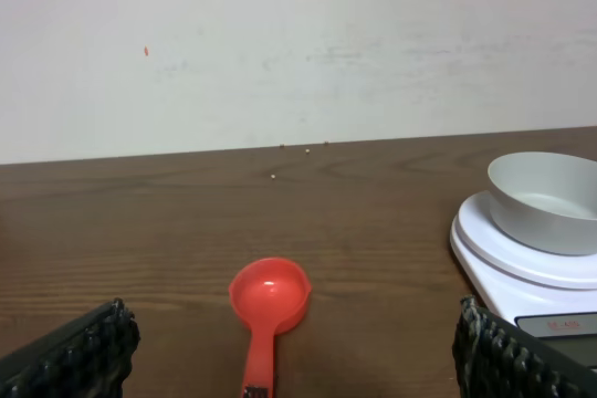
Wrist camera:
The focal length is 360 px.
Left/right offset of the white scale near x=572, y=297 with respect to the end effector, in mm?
Right by 214 millimeters
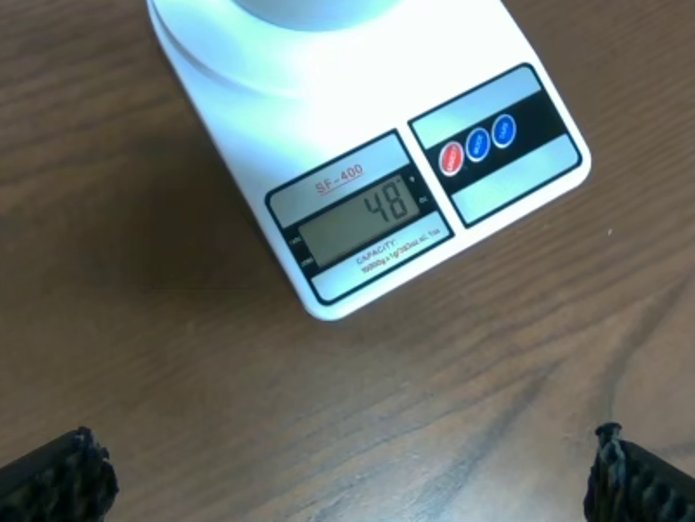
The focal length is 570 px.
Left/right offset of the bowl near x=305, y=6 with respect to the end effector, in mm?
Left by 18 millimeters
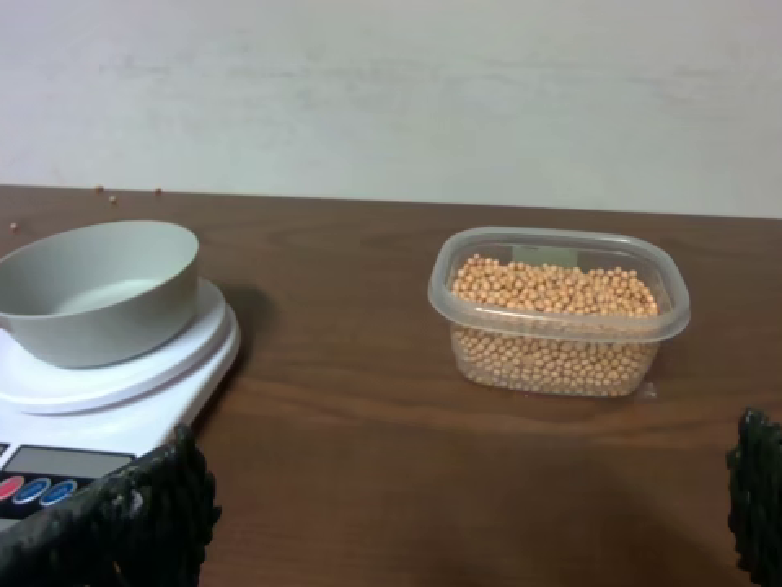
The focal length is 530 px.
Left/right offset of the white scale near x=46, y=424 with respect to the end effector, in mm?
Left by 232 millimeters
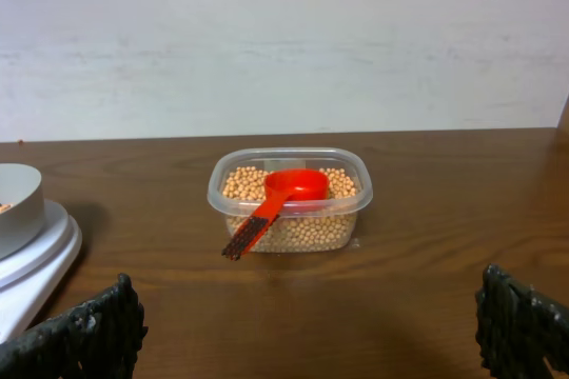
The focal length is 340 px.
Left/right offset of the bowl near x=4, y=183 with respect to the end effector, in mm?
Left by 297 millimeters
